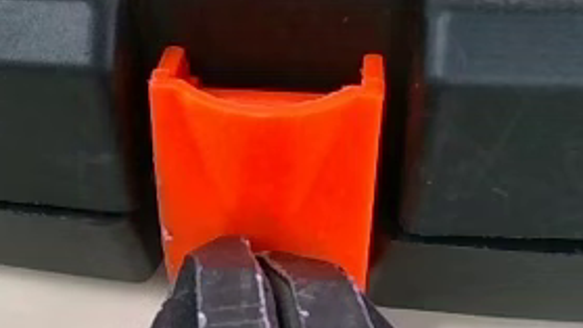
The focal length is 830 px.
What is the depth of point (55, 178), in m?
0.11
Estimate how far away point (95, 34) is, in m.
0.10
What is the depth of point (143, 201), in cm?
11.9
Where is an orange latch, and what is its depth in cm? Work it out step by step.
Position in the image: (274, 168)
Edges: (154, 164), (376, 171)
Apparent size = sqrt((376 - 154)**2 + (171 - 164)**2) = 222 px
Physical size ~ 2.7 cm
Distance from the camera = focal length * physical size / apparent size = 830 * 2.7 / 222 = 10.1 cm
